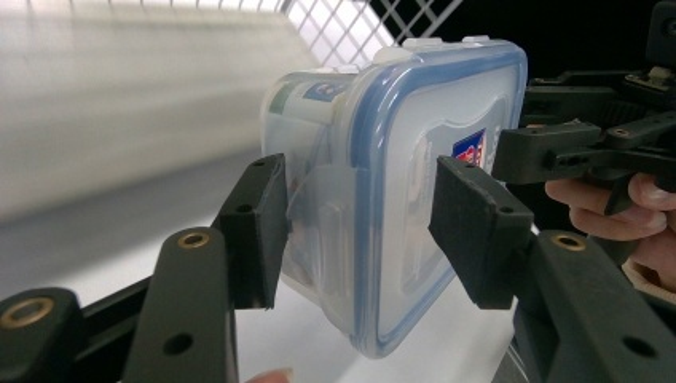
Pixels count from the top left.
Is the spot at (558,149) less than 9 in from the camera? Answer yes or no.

Yes.

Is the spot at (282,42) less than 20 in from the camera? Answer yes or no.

Yes.

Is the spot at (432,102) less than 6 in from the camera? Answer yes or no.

Yes.

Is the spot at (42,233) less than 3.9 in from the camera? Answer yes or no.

No.

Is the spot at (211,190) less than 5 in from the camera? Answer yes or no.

No.

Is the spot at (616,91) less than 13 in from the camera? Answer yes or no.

Yes.

